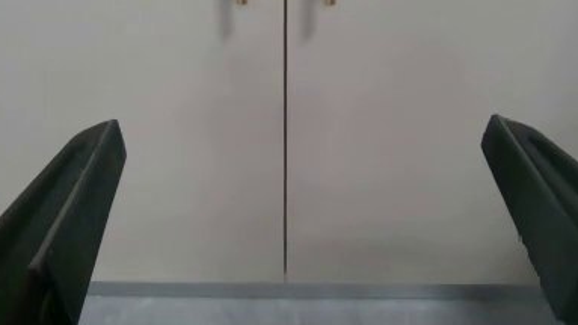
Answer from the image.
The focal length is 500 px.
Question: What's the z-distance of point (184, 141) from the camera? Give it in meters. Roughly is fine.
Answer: 0.58

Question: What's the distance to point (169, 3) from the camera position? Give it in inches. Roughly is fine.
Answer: 19

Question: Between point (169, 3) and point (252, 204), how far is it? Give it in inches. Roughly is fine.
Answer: 11

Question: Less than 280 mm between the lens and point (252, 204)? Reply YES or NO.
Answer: NO

